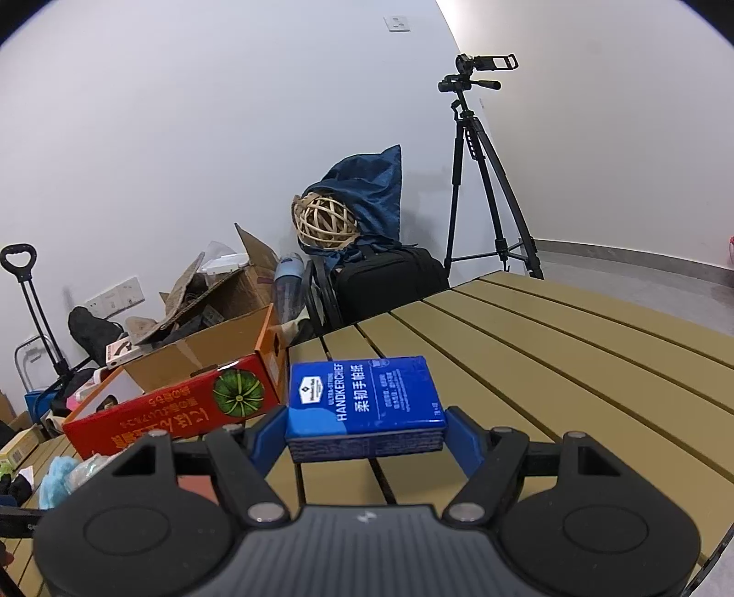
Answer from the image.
From the camera's viewpoint, the farther of point (134, 421) and point (340, 133) is point (340, 133).
Point (301, 543) appears at a camera distance of 4.7 cm.
Point (152, 307) is at a depth of 100.0 cm.
Point (430, 271) has a depth from the camera of 79.0 cm.
The depth of point (375, 326) is 52.5 cm.
The distance from the camera to point (321, 185) is 90.1 cm.
